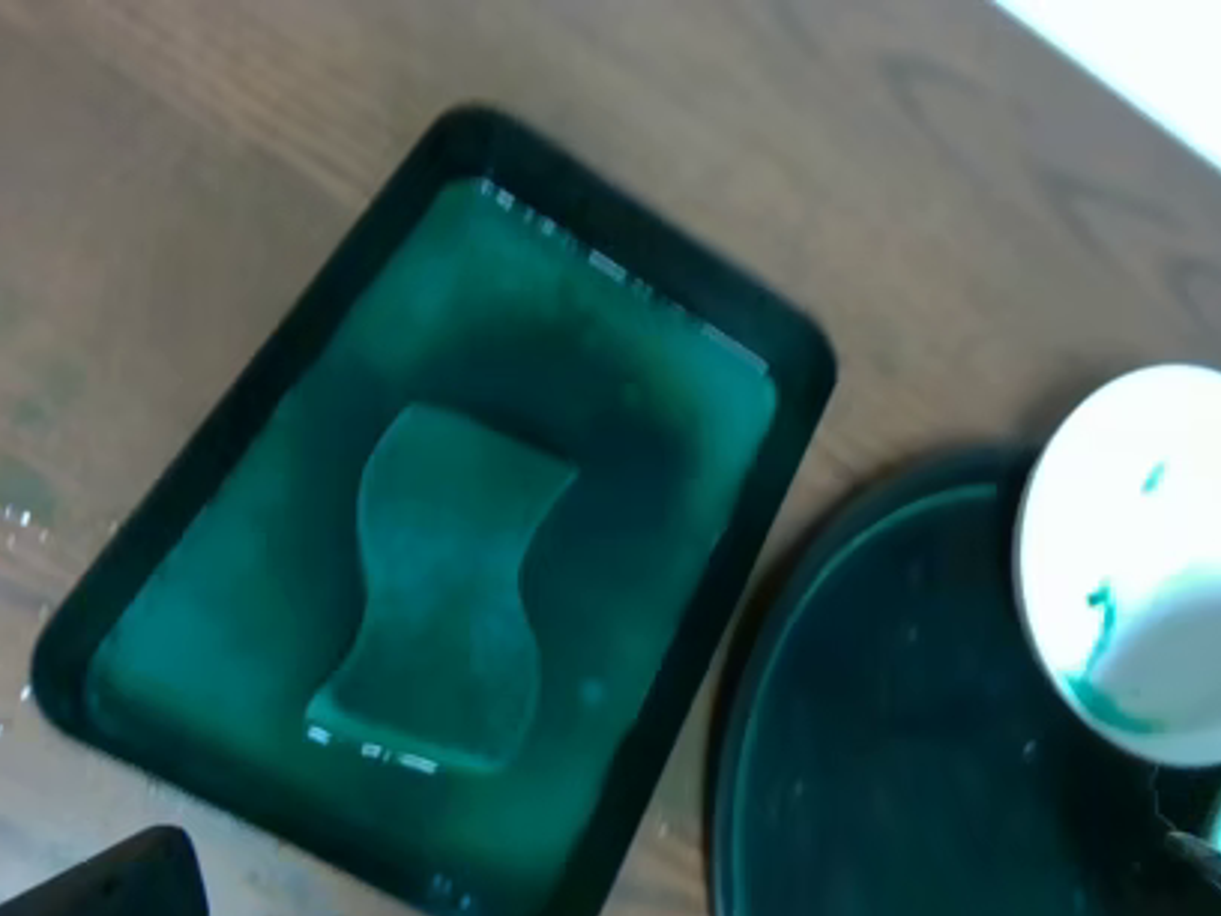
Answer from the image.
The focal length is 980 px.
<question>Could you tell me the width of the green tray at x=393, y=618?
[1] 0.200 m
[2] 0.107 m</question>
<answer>[1]</answer>
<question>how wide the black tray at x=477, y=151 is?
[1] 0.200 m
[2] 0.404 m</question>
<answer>[1]</answer>
